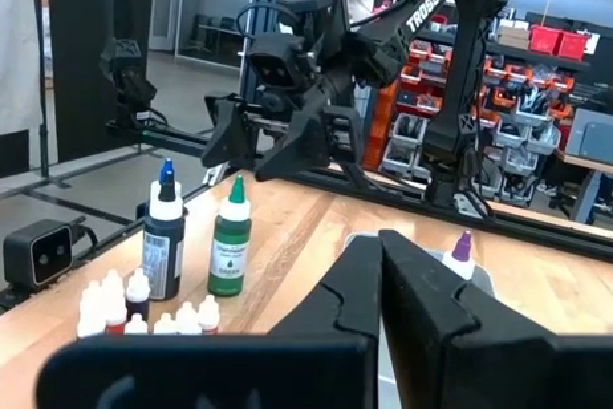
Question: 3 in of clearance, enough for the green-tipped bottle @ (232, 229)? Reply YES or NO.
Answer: YES.

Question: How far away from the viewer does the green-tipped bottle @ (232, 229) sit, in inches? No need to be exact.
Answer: 16 in.

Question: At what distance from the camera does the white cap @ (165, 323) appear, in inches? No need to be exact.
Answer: 12 in.

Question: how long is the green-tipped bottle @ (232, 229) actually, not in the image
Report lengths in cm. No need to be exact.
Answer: 12 cm.

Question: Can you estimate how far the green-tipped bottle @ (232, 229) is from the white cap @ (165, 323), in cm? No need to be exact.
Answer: 11 cm.

